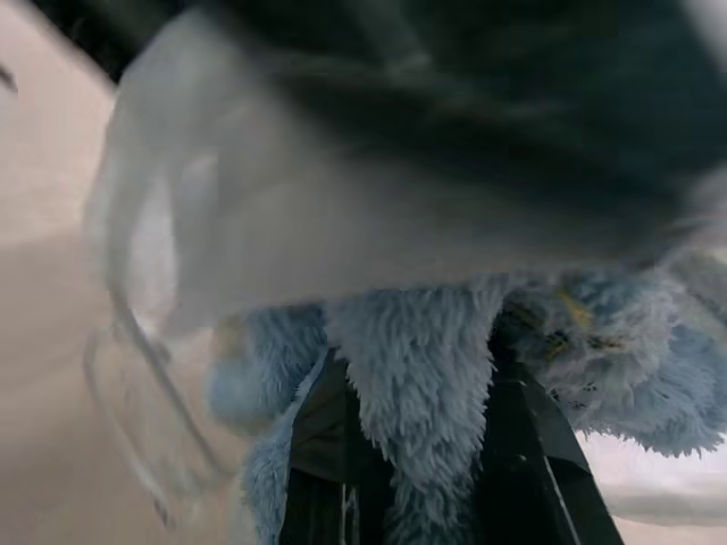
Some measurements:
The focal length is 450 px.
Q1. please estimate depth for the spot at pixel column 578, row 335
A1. Looks like 7.0 centimeters.

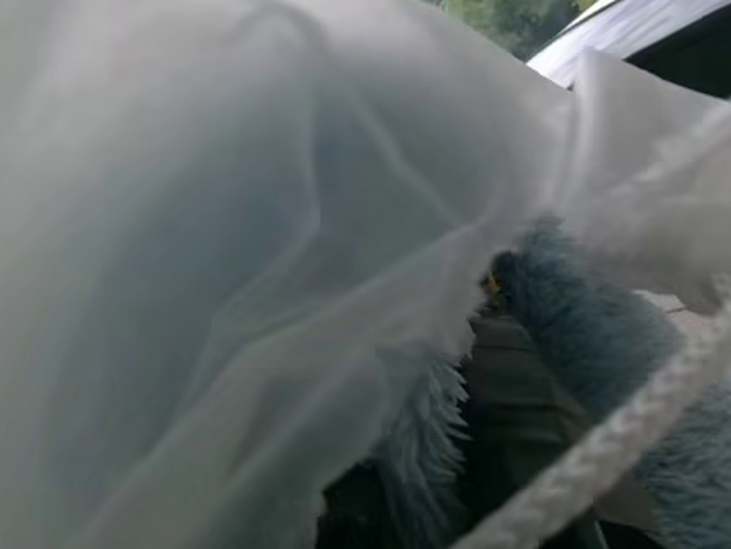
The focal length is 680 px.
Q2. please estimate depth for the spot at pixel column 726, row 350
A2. Looks like 8.7 centimeters.

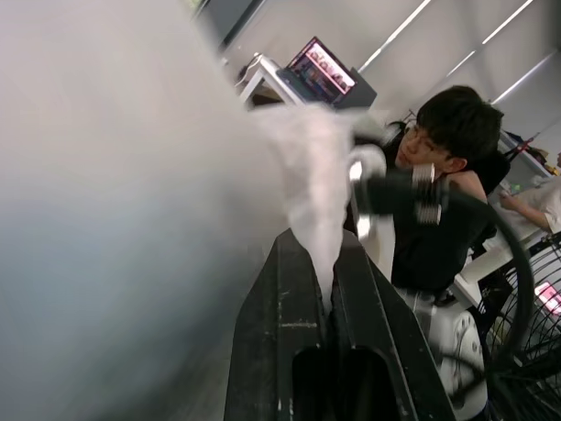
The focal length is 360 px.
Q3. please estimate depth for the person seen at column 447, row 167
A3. Looks like 94.4 centimeters.

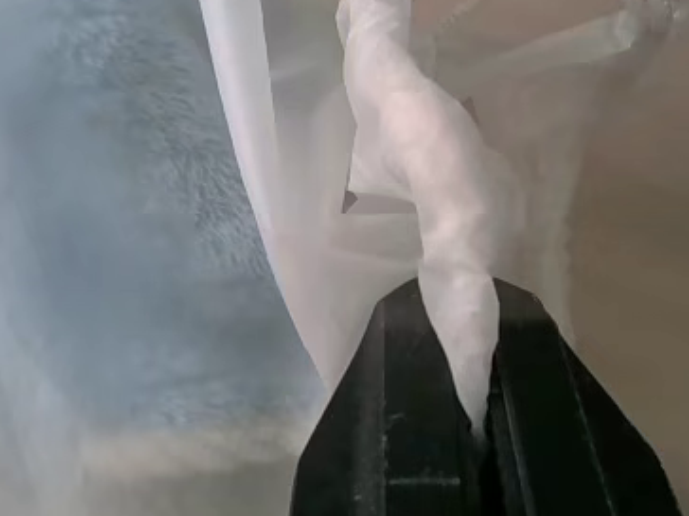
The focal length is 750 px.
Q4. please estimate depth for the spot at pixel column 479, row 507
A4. Looks like 6.1 centimeters.

